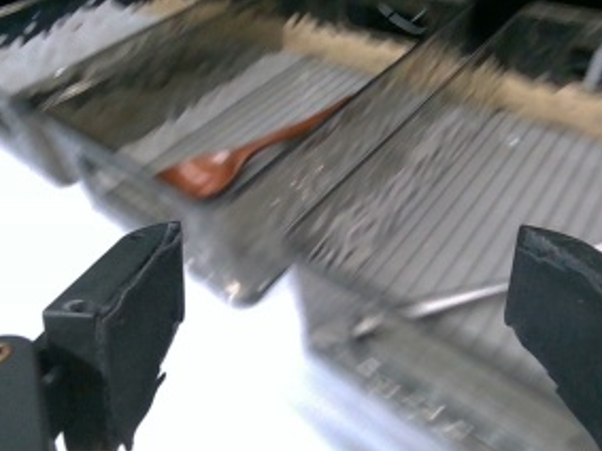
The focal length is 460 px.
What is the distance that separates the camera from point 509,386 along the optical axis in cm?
14.0

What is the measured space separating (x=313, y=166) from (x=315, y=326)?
0.081 m

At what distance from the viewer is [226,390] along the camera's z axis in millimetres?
216

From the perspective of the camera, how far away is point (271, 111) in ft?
1.228

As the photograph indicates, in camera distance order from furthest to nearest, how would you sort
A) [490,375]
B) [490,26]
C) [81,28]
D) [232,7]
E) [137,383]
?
[490,26] → [81,28] → [232,7] → [490,375] → [137,383]

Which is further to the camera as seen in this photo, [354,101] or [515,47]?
[515,47]

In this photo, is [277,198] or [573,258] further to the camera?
[277,198]

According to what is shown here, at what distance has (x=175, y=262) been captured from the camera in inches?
3.45

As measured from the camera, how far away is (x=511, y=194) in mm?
288

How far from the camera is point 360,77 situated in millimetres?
399

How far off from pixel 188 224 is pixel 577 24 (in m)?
0.273

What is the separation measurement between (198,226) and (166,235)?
4.75 inches

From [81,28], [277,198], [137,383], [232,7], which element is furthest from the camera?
[81,28]

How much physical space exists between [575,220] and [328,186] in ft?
0.481

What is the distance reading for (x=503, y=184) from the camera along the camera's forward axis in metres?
0.295

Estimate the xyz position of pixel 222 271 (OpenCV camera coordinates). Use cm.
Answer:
(-3.8, 2.2, 22.5)

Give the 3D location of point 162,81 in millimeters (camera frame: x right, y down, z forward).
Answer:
(-97, -101, 322)

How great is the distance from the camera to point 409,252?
26.2 cm

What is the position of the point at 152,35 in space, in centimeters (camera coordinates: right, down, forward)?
(-10.8, -13.9, 33.2)

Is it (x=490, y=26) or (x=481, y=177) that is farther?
(x=490, y=26)

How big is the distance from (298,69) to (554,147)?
223 mm

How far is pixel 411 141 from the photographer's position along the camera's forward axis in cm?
24.2

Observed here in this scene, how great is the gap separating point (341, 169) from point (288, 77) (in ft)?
0.604
